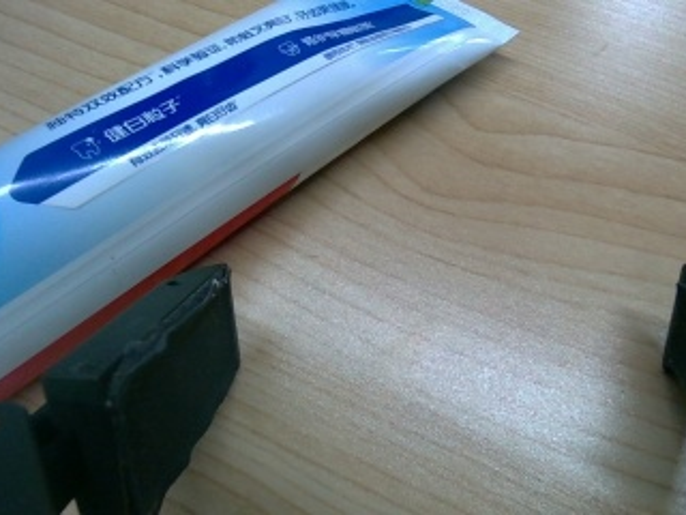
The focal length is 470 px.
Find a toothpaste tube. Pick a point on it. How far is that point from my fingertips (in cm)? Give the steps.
Where the fingertips would meet: pixel (445, 284), depth ~ 11.2 cm
Toothpaste tube: pixel (202, 119), depth ~ 9.5 cm
Forward = object depth - fingertip depth = 9.5 - 11.2 = -1.7 cm
Right of the fingertips ~ -5.1 cm
Down from the fingertips ~ -3.5 cm
Straight-line distance = sqrt(forward**2 + right**2 + down**2) = sqrt((-1.7)**2 + (-5.1)**2 + (-3.5)**2) = 6.4 cm
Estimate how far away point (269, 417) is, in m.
0.095
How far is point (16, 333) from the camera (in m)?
0.081
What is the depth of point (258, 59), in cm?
10.6
